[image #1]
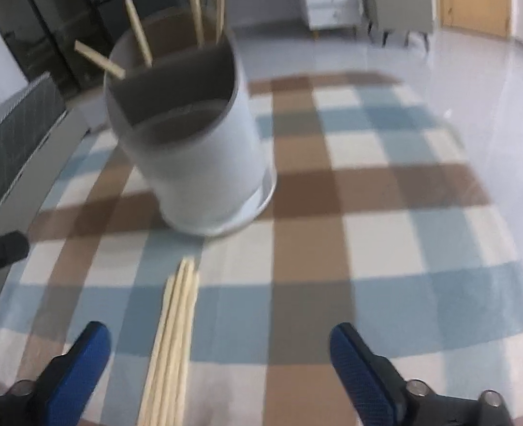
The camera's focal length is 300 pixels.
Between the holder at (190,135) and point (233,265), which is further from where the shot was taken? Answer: Point (233,265).
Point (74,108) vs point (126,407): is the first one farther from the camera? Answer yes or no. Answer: Yes.
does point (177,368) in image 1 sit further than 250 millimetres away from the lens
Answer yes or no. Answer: No.
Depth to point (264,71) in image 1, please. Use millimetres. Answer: 1380 millimetres.
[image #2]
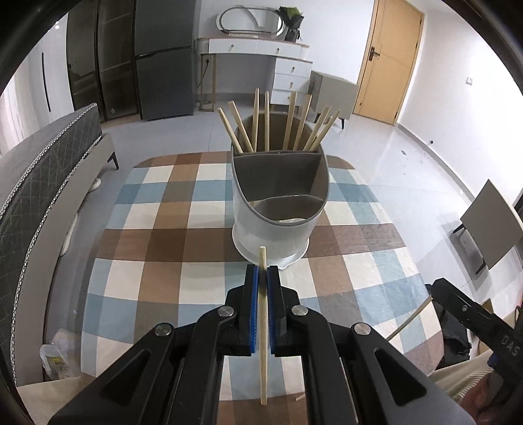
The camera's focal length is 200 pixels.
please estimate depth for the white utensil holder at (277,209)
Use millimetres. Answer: 216 millimetres.
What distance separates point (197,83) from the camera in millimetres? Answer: 1497 millimetres.
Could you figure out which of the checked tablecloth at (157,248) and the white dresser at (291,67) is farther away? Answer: The white dresser.
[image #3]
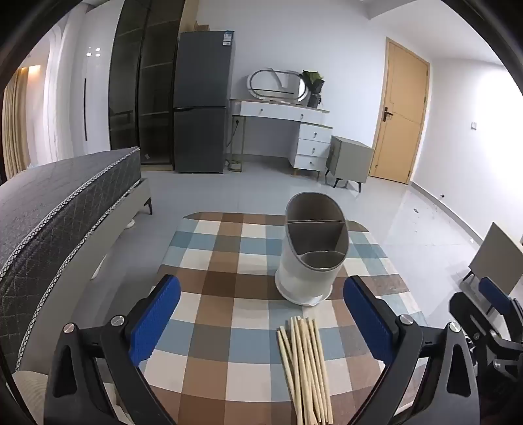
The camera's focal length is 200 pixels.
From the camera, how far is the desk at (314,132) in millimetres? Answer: 1749 millimetres.
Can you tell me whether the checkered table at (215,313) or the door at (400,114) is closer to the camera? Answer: The checkered table.
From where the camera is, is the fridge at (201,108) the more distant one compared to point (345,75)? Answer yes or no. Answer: No.
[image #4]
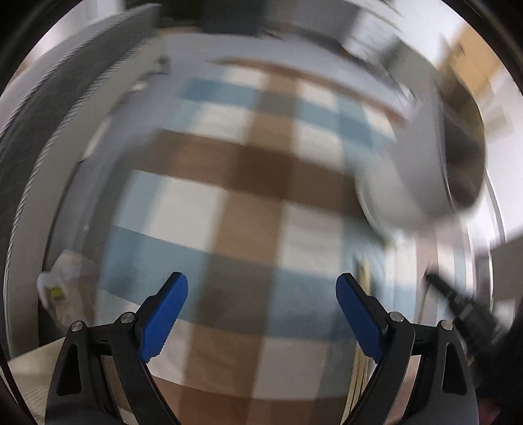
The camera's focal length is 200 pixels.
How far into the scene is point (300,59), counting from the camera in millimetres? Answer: 997 millimetres.
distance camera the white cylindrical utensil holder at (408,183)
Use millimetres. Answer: 134 millimetres.
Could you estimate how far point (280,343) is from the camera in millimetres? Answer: 151 millimetres.
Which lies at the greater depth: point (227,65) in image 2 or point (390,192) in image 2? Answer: Point (227,65) in image 2.
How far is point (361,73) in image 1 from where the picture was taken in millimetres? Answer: 445 millimetres.
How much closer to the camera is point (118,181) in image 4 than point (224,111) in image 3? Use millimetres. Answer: 1349 millimetres.
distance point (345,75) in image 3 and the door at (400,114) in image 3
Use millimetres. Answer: 996 millimetres.
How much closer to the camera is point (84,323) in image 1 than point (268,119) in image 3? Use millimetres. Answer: 1848 millimetres.
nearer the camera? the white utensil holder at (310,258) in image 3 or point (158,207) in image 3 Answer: The white utensil holder at (310,258) in image 3.
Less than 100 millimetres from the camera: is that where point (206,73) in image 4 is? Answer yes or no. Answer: No.
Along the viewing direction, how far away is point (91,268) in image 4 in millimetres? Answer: 141 millimetres.
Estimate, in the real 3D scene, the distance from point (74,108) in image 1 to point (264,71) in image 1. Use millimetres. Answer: 902 millimetres.
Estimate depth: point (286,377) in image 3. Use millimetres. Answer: 229 millimetres.
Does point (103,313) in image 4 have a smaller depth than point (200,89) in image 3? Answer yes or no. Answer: Yes.
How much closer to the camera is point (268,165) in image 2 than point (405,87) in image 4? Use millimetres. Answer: 827 millimetres.
